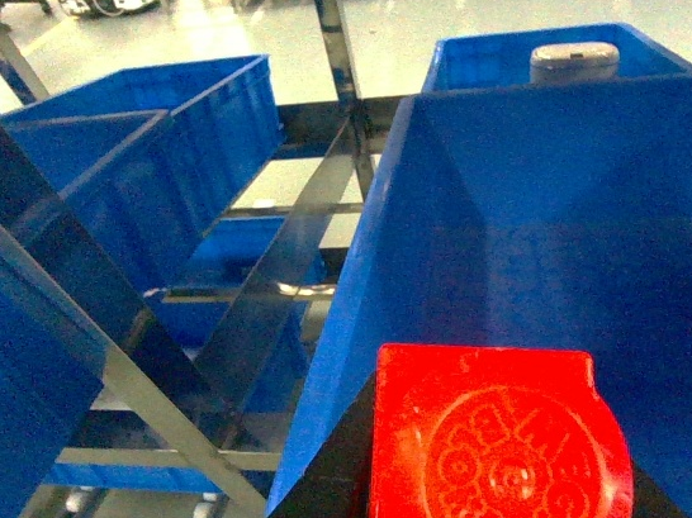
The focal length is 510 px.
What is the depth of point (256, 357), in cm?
51.8
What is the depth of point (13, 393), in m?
0.390
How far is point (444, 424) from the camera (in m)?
0.065
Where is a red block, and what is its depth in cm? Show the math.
Pixel: (502, 461)
Edges: (373, 457), (629, 457)
Span in pixels = 629 − 373 = 256 px
True span ≈ 3.4 cm
Depth = focal length × true span / span in pixels = 510 × 3.4 / 256 = 6.8 cm
